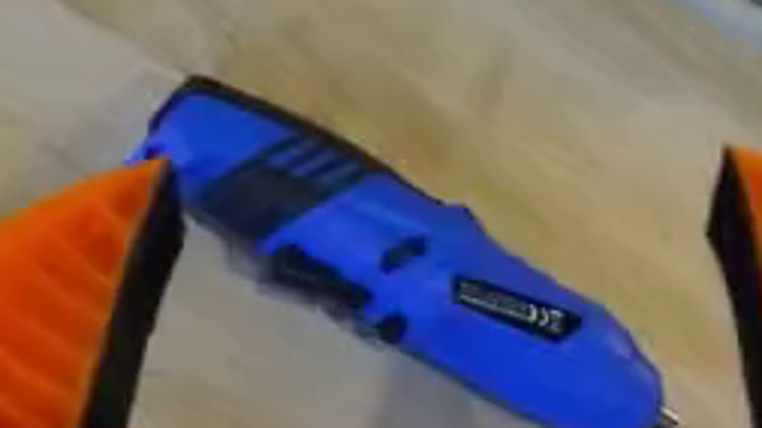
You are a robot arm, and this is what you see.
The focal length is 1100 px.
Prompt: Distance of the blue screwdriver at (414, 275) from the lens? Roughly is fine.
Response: about 35 cm

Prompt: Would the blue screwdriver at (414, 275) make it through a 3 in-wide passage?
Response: yes

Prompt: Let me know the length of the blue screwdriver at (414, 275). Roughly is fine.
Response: about 20 cm

